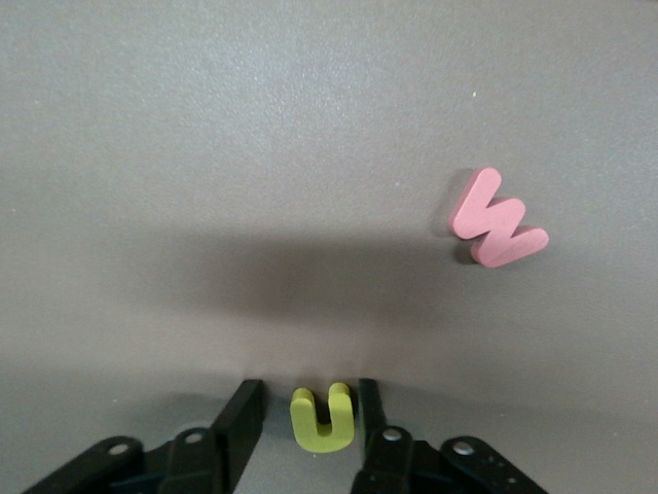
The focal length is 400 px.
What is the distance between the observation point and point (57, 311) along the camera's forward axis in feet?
0.476

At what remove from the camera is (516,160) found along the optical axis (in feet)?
0.457

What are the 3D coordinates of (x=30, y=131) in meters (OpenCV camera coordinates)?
(-0.102, -0.041, 0.133)

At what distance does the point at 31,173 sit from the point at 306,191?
0.095m

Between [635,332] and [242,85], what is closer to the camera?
[242,85]

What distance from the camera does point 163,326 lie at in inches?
5.80

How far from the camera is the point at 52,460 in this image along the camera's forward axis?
6.15 inches

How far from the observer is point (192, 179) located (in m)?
0.138

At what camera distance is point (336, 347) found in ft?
0.494

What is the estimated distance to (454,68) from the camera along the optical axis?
0.437 feet

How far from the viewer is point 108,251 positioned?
141 mm

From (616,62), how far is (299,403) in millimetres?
163

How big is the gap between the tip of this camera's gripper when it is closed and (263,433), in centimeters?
2.1

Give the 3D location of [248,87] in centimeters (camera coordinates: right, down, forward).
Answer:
(-2.8, -5.5, 13.3)

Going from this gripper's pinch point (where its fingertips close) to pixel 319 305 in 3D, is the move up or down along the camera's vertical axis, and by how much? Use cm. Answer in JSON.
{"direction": "up", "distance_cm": 4.3}

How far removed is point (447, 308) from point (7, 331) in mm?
163

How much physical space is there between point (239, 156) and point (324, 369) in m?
0.084

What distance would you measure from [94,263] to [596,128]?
7.26 inches

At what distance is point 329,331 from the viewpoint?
14.9 centimetres

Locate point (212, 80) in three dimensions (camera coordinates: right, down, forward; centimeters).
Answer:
(-4.0, -5.7, 13.2)

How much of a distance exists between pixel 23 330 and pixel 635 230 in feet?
0.751

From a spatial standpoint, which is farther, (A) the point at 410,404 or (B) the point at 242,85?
(A) the point at 410,404

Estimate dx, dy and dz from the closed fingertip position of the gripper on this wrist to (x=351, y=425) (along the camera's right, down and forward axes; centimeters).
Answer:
(1.7, 0.3, -1.5)

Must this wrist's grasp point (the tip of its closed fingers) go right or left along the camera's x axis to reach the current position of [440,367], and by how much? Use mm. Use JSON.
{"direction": "right", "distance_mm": 52}
